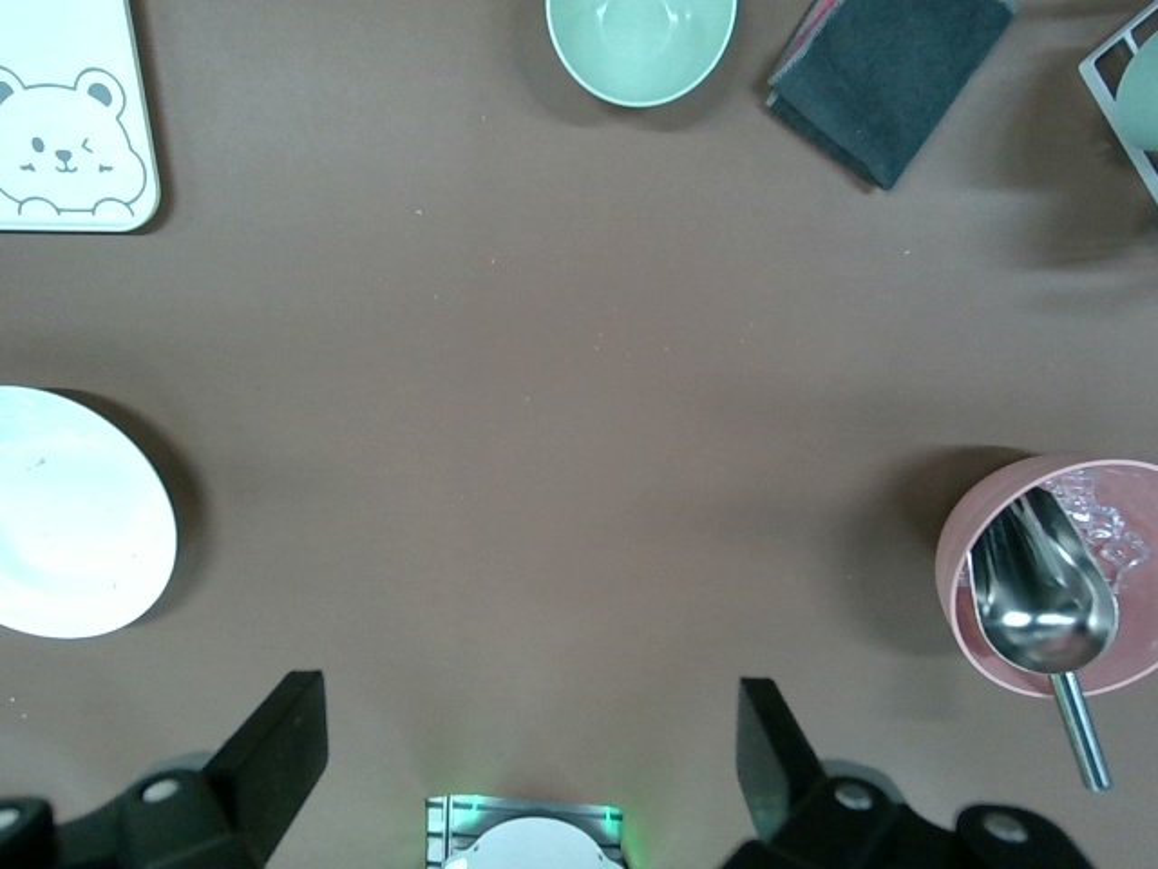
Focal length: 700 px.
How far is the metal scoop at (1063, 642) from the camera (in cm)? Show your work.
True size ≈ 8.1 cm
Edge pixels: (1023, 669), (1115, 608)
Apparent size = √((1115 − 1023)² + (669 − 608)²) = 110 px
Depth = focal length × true size / apparent size = 700 × 8.1 / 110 = 51.5 cm
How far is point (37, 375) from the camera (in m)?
0.57
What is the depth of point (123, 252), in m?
0.54
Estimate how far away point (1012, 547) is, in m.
0.54
